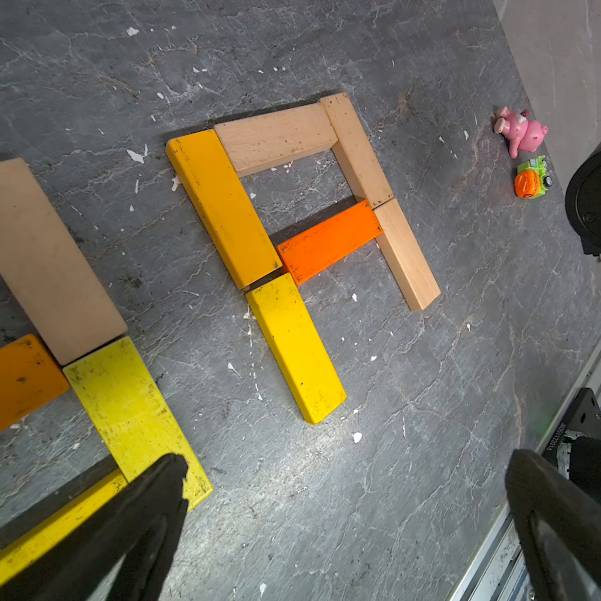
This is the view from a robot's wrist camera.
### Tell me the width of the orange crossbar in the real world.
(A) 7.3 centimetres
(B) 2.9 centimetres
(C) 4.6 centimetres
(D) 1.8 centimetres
B

